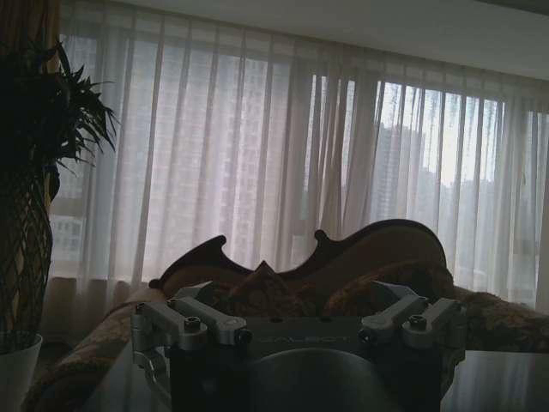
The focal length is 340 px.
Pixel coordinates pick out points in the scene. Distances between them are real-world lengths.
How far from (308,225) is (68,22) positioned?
211.2 centimetres

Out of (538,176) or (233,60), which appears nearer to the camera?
(233,60)

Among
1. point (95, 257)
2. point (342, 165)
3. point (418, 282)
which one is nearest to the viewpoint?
point (418, 282)

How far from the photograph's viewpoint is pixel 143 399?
39.4cm

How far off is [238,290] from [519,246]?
8.290 ft

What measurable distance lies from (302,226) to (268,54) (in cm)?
126.1

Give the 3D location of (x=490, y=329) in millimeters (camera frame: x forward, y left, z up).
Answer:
(1419, -918, -514)

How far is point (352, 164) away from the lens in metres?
2.538

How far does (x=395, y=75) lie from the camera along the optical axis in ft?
8.537

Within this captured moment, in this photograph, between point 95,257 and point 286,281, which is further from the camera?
point 95,257

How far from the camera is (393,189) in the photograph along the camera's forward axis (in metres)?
2.592

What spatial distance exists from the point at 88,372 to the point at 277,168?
1.811m

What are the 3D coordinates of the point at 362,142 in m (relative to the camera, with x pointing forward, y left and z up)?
(2.554, -0.661, 0.503)

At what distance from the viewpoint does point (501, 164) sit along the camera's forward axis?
272.8 centimetres

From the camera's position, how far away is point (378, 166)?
8.448ft

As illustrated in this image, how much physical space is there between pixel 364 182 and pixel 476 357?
2.003 m

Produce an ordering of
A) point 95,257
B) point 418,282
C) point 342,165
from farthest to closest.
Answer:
point 342,165 → point 95,257 → point 418,282

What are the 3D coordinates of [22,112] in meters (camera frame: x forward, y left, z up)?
(1.400, 1.062, 0.408)

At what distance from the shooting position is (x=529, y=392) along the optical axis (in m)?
0.511

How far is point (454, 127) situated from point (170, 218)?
229.3 centimetres

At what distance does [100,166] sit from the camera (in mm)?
2229

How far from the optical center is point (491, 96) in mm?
2719

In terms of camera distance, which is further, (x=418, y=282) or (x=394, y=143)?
(x=394, y=143)
